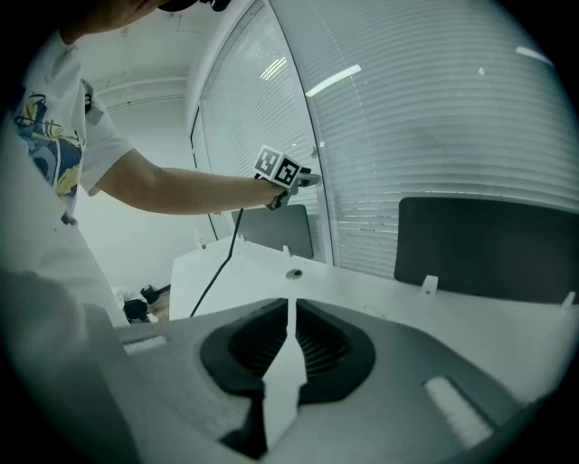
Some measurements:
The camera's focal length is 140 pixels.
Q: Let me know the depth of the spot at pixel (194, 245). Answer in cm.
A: Depth: 203.0 centimeters.
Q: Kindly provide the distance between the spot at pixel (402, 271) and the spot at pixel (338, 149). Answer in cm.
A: About 38.6 centimeters apart.
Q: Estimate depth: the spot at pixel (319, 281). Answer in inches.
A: Around 17.2 inches.
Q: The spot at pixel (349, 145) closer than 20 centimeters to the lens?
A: no
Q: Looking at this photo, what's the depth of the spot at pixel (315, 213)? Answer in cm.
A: The camera is 49.7 centimeters from the spot at pixel (315, 213).
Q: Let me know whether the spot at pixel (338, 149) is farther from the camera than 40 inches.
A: no
